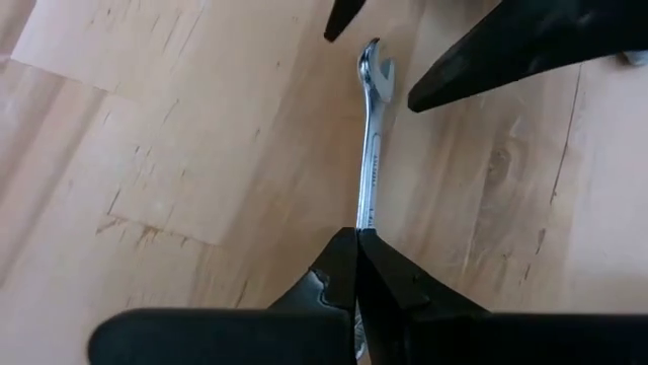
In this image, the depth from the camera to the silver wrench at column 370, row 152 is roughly 0.122 metres.
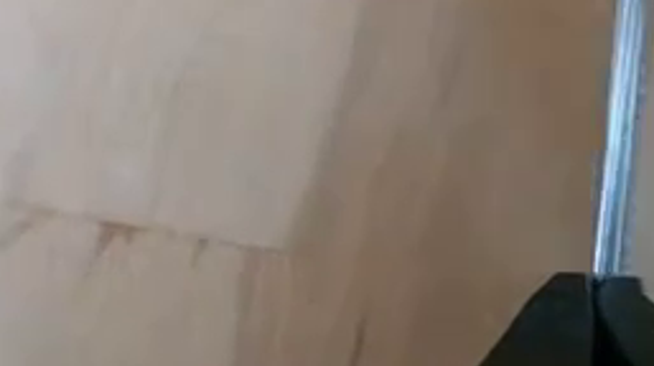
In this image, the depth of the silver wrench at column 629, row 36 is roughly 0.118 metres.
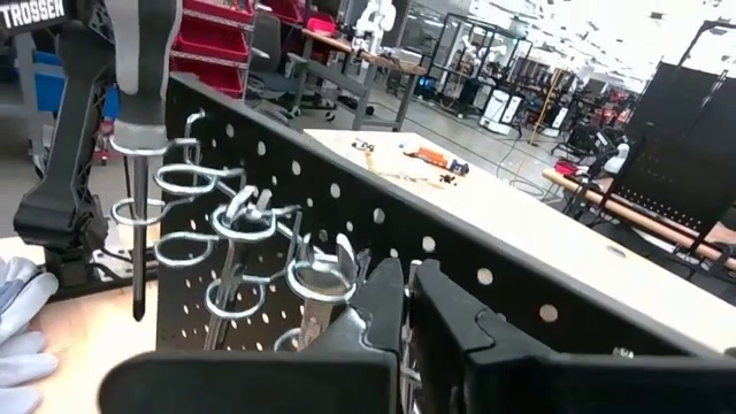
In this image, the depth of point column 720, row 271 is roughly 1.678 metres.
